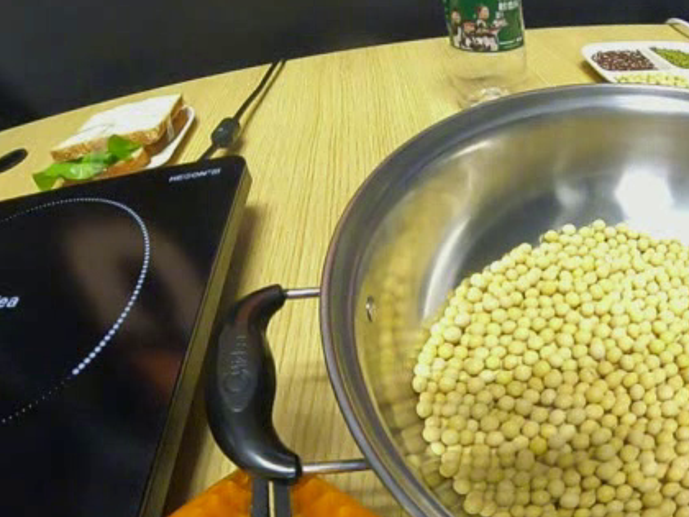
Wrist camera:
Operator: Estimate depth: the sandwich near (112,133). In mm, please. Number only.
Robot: 394
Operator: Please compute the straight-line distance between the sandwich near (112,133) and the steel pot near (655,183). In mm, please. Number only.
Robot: 401
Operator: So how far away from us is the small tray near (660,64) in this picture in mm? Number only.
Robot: 395
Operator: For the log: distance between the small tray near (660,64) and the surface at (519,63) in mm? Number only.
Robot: 167
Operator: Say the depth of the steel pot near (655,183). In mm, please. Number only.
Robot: 262
